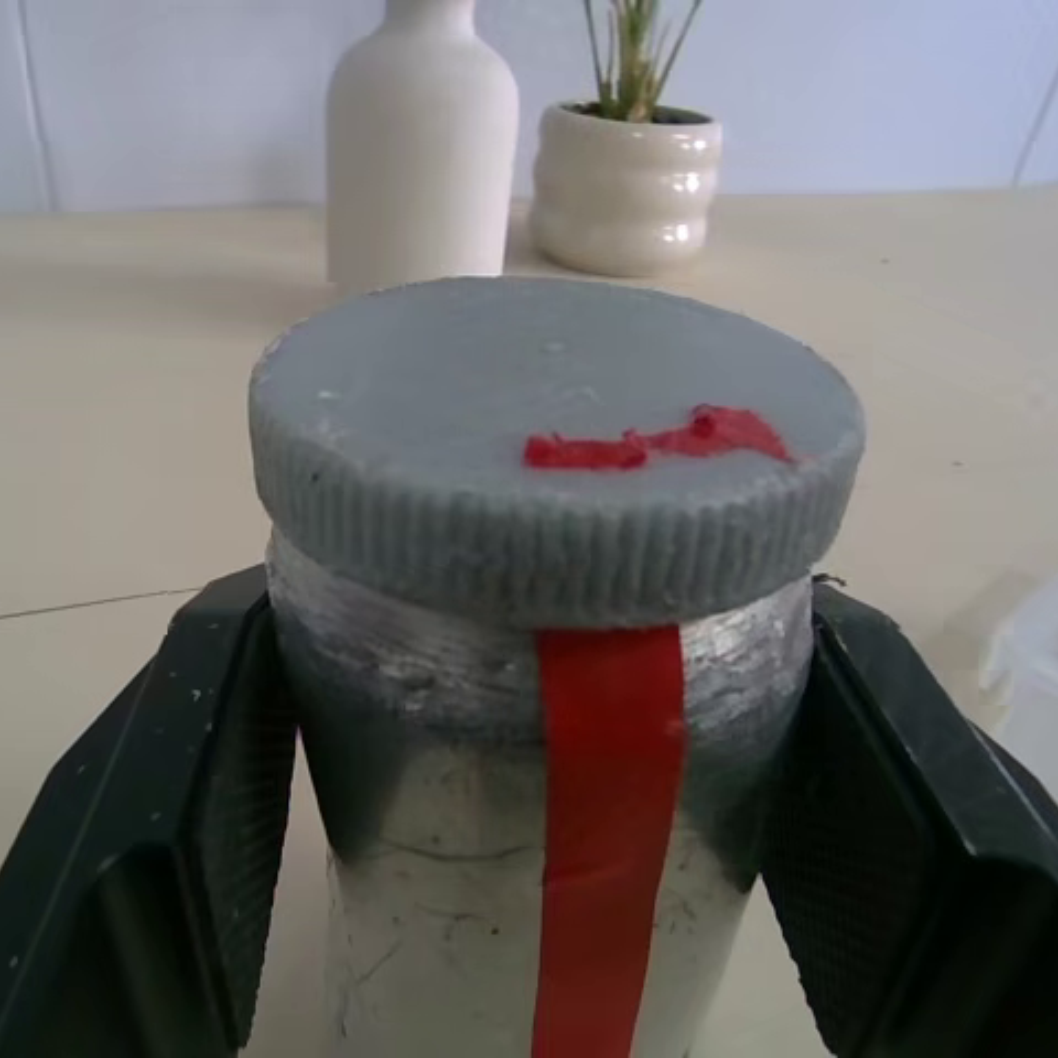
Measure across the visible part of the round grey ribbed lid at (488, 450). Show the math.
Physical size ≈ 4.4 cm
Edge pixels: (252, 440), (855, 467)
Size in pixels = √((855 − 252)² + (467 − 440)²) = 604 px
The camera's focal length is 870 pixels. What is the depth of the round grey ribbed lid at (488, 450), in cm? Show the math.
Depth = focal length × physical size ÷ size in pixels = 870 × 4.4 ÷ 604 = 6.3 cm
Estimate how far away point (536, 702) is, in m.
0.060
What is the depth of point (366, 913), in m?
0.078
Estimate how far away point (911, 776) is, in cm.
6.0
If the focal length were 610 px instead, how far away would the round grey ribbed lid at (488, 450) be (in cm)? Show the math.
Depth = focal length × physical size ÷ size in pixels = 610 × 4.4 ÷ 604 = 4.4 cm
